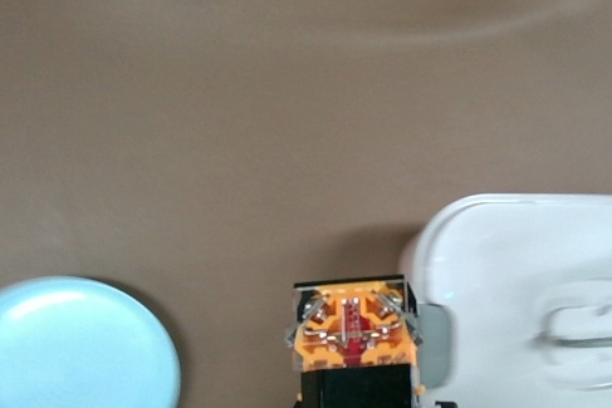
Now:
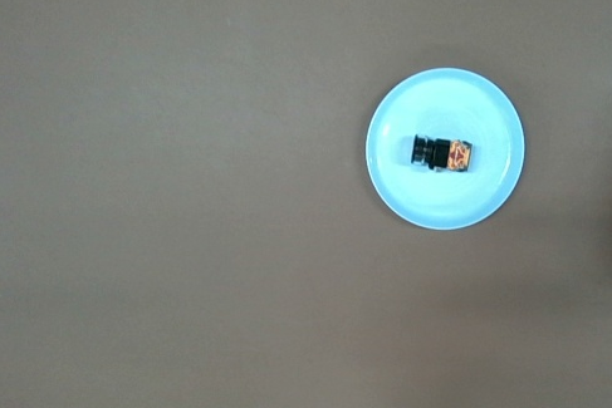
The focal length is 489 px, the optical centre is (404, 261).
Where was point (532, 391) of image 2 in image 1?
out of view
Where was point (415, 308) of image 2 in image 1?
out of view
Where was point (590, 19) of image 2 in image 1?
[223, 186]
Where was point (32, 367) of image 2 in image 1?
out of view
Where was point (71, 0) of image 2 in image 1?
out of view
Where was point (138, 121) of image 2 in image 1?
out of view
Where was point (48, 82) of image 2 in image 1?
out of view
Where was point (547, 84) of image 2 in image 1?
[190, 267]
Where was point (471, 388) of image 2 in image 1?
out of view
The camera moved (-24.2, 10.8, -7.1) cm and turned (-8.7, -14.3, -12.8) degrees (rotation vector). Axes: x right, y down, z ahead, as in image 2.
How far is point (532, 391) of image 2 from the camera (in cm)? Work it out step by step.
Same point in image 1: out of view, so can't triangulate
Estimated depth: about 65.6 cm
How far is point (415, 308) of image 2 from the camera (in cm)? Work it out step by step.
Same point in image 1: out of view, so can't triangulate
Estimated depth: about 63.1 cm
